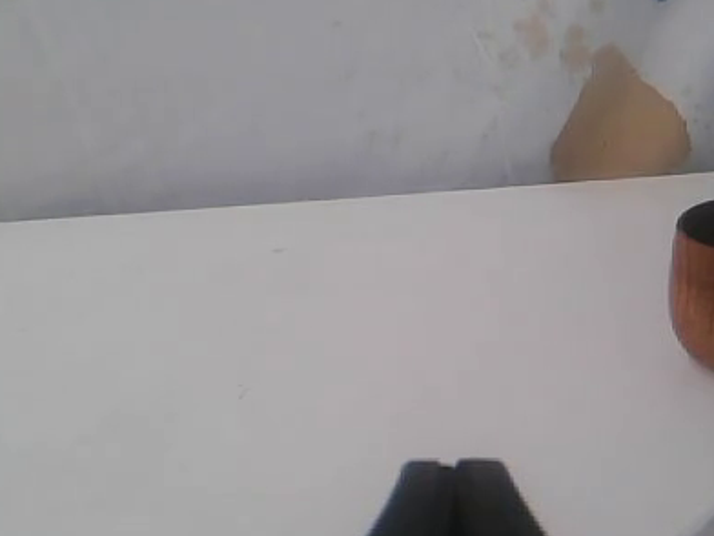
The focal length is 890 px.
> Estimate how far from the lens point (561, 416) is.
The camera is 43.9 centimeters from point (561, 416).
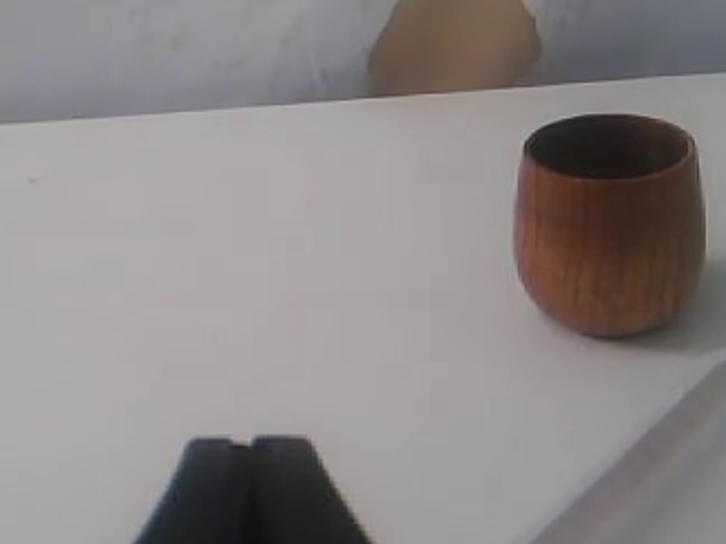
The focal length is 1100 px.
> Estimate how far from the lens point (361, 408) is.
The camera is 44.1 centimeters from point (361, 408).
